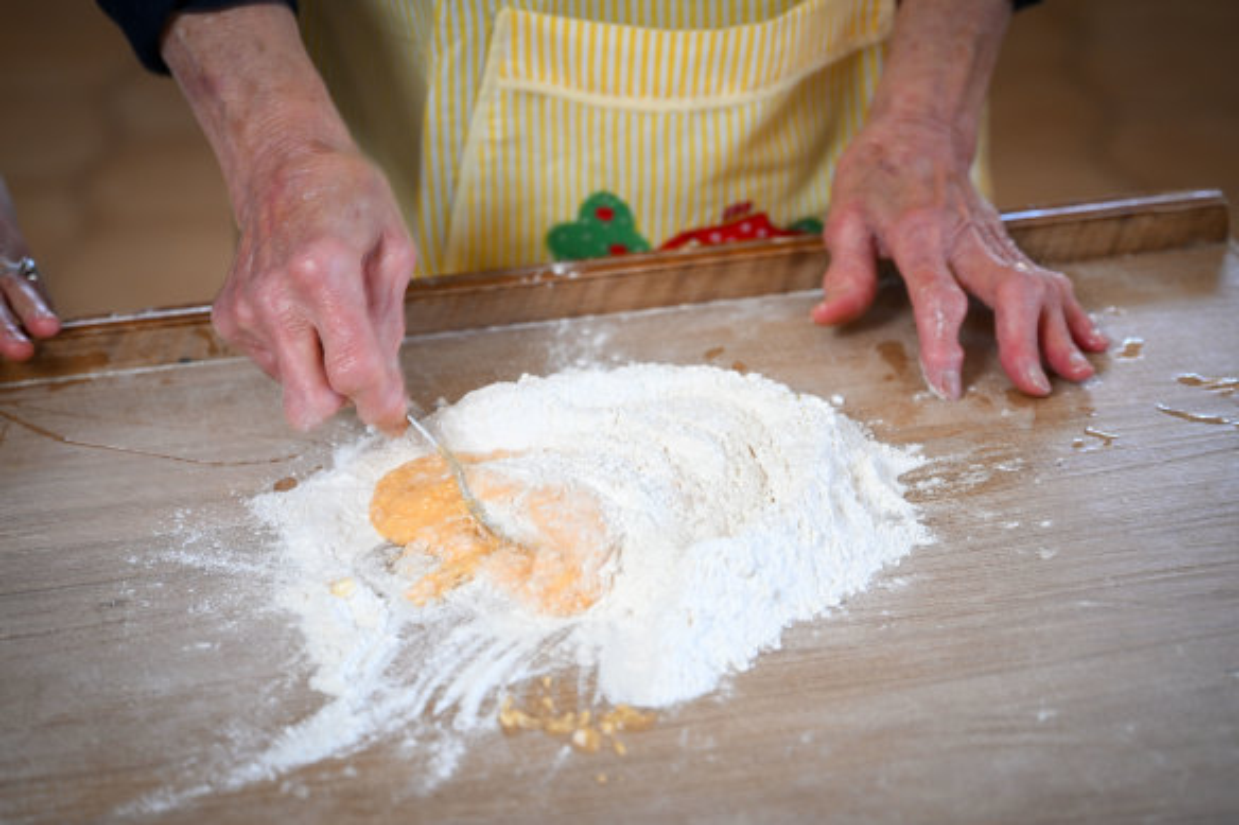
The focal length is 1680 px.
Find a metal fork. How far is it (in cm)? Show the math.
Location: (459, 480)
Edges: (410, 412), (510, 541)
Apparent size = sqrt((510 - 410)**2 + (541 - 412)**2) = 163 px
True size ~ 8.5 cm
Depth = focal length * true size / apparent size = 1680 * 8.5 / 163 = 87.6 cm
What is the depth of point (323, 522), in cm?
88.4
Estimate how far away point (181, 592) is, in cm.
84.7
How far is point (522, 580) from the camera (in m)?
0.842
